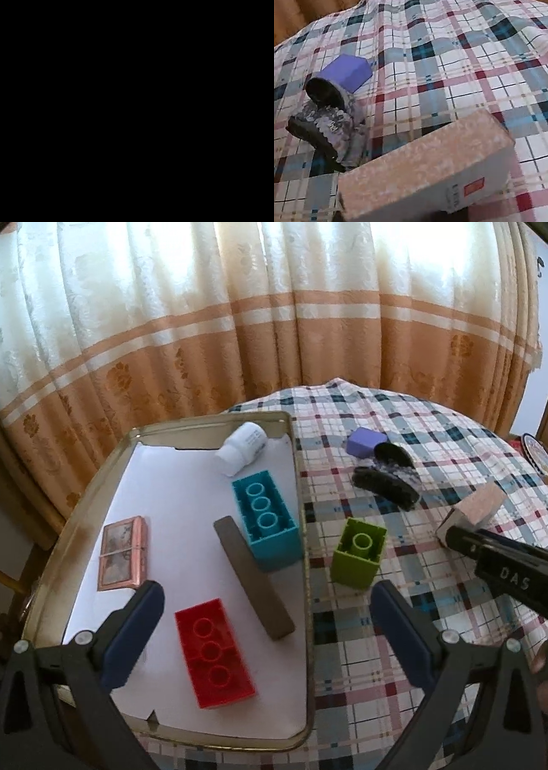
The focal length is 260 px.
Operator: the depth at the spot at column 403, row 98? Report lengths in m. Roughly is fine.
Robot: 0.20
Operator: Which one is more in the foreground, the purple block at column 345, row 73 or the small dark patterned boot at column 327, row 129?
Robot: small dark patterned boot
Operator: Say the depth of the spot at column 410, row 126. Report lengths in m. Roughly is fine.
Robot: 0.18
